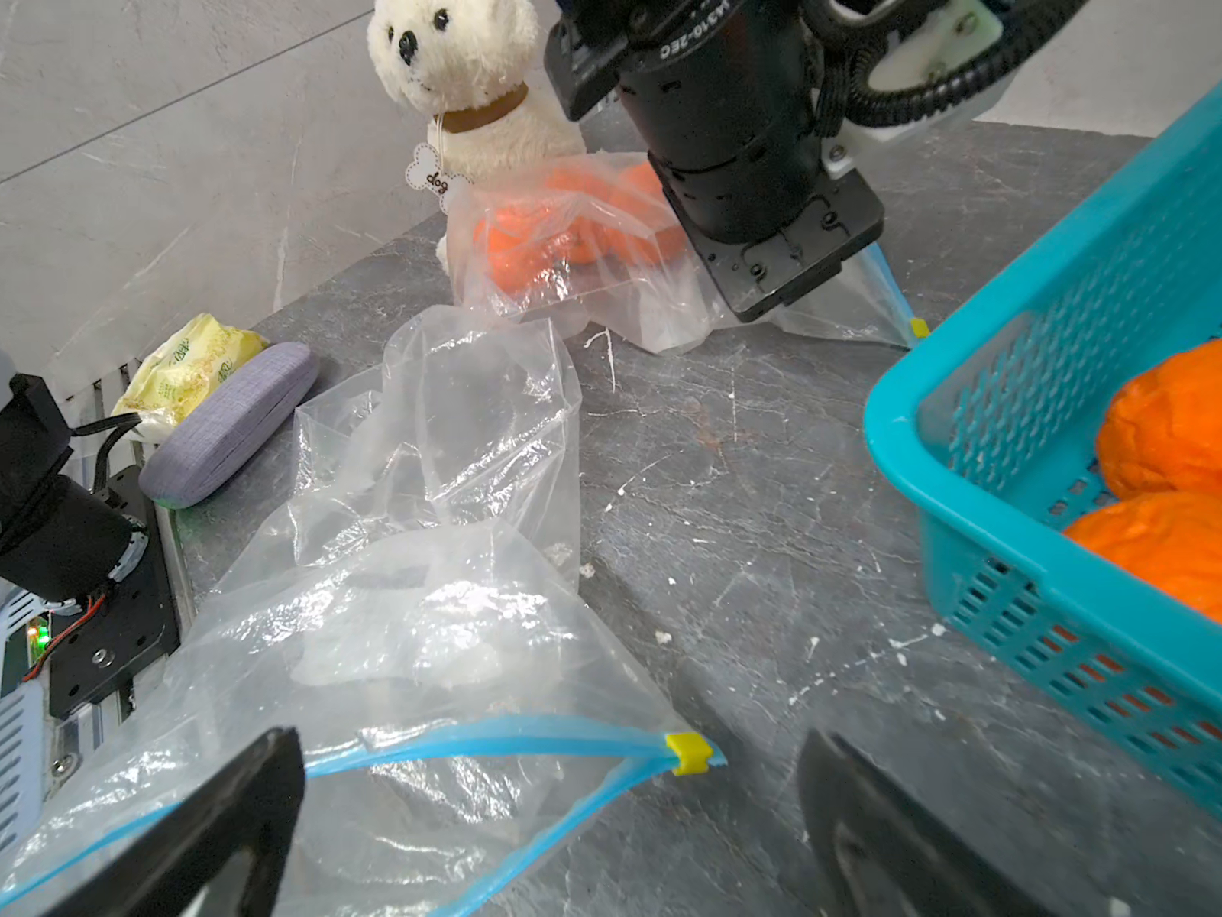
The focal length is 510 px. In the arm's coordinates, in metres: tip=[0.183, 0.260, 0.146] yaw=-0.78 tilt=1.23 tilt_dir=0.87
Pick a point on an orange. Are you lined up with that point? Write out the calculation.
Orange: pixel (1167, 444)
Where the gripper would land if lowered vertically: (644, 865)
Gap right in the picture ≈ 0.213 m
Gap up in the picture ≈ 0.108 m
Picture right, in the arm's axes = (cos(yaw), sin(yaw)) = (cos(-0.78), sin(-0.78)) = (0.711, -0.703)
Picture up, in the arm's axes = (-sin(yaw), cos(yaw)) = (0.703, 0.711)
Move = gap right × picture right + gap up × picture up = 0.213 × (0.711, -0.703) + 0.108 × (0.703, 0.711) = (0.227, -0.073) m
New position = tip + move = (0.183, 0.260) + (0.227, -0.073) = (0.410, 0.187) m
Distance to move = √(0.227² + (-0.073)²) = 0.238 m
Lined up (within 0.02 m)? 0.238 ≥ 0.02, so no
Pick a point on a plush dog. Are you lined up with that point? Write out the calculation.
Plush dog: pixel (454, 52)
Where the gripper would land if lowered vertically: (644, 865)
Gap right in the picture ≈ -0.071 m
Gap up in the picture ≈ 0.429 m
Picture right, in the arm's axes = (cos(yaw), sin(yaw)) = (cos(-0.78), sin(-0.78)) = (0.711, -0.703)
Picture up, in the arm's axes = (-sin(yaw), cos(yaw)) = (0.703, 0.711)
Move = gap right × picture right + gap up × picture up = -0.071 × (0.711, -0.703) + 0.429 × (0.703, 0.711) = (0.251, 0.355) m
New position = tip + move = (0.183, 0.260) + (0.251, 0.355) = (0.434, 0.615) m
Distance to move = √(0.251² + 0.355²) = 0.435 m
Lined up (within 0.02 m)? 0.435 ≥ 0.02, so no
